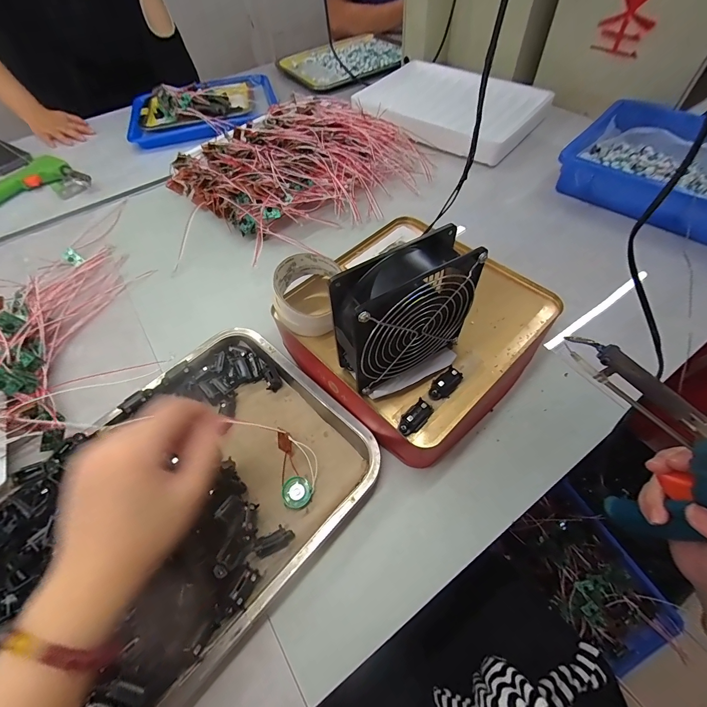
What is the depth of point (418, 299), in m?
0.270
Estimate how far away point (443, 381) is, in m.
0.310
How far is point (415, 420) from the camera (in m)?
0.292
